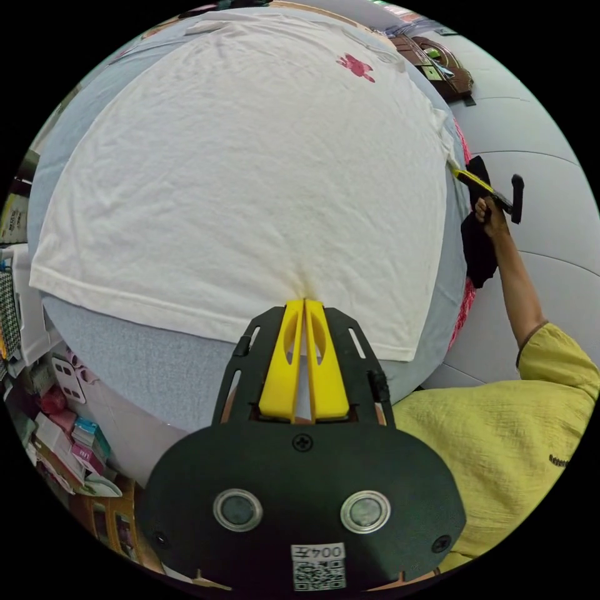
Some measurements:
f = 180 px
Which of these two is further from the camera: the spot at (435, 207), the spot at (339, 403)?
The spot at (435, 207)

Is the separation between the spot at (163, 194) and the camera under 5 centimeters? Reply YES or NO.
NO

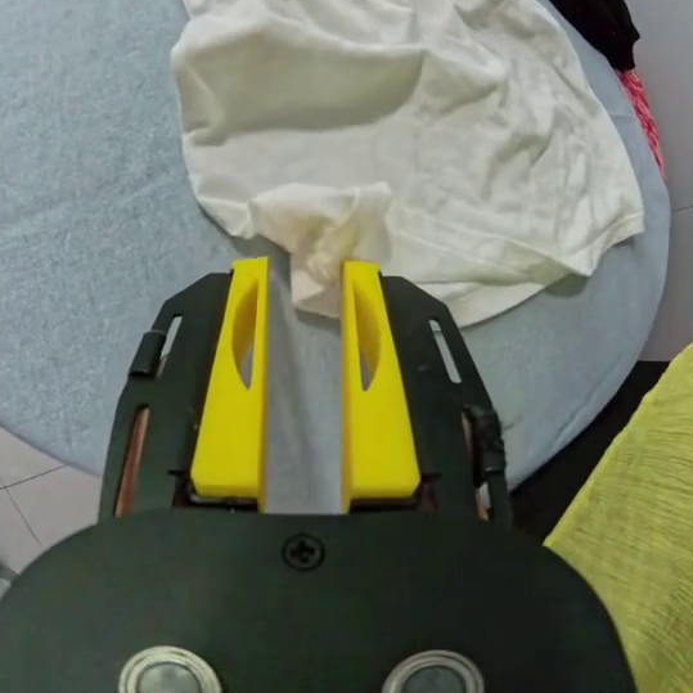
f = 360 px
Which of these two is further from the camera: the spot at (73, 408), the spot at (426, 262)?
The spot at (426, 262)

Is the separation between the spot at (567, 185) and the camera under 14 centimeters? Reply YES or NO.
NO

